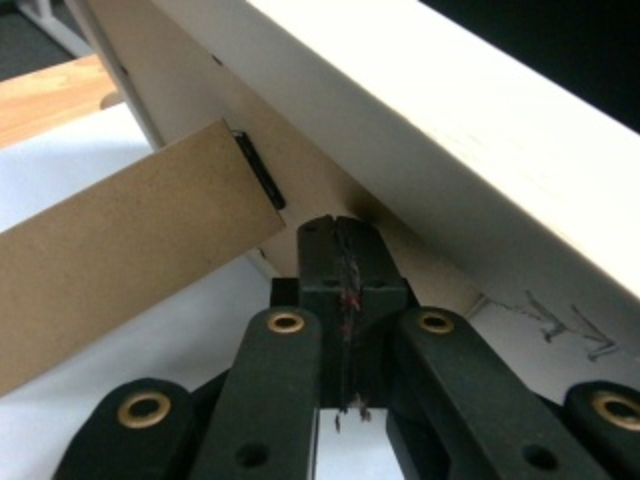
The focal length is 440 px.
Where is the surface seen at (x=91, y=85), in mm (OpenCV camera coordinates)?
(-202, -137, 369)

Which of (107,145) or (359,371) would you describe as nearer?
(359,371)

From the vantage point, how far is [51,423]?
184 millimetres

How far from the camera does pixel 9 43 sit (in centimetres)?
133.8

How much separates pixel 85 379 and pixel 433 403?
0.631 feet

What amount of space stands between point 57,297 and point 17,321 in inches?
0.68

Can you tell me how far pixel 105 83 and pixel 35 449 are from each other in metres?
0.314

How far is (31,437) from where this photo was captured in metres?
0.178

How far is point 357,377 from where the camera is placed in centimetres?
8.6

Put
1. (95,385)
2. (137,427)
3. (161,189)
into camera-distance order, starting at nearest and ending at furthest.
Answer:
(137,427) < (161,189) < (95,385)

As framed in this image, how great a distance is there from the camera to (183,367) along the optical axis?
0.215 metres

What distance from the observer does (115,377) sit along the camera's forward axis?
8.00 inches

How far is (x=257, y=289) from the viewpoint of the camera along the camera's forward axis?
0.255 m

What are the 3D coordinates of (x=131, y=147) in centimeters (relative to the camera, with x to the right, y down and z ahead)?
(-13.7, -6.8, 30.7)

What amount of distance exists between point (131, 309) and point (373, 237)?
132 mm

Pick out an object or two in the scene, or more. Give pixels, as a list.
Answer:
- fold-out cardboard stand [73,291]

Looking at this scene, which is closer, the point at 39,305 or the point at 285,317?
the point at 285,317

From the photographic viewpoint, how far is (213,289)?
248 millimetres
